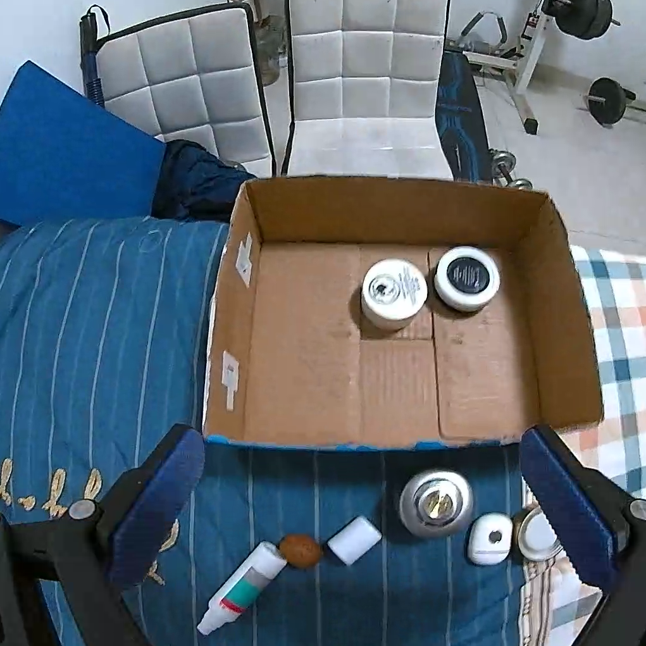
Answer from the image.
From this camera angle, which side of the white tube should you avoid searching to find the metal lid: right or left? left
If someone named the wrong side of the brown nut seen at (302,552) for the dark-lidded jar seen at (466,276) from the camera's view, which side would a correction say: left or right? right
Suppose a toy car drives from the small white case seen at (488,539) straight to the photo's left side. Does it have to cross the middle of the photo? yes
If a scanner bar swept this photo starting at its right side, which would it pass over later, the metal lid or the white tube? the white tube
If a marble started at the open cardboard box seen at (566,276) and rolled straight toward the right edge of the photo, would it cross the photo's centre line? no
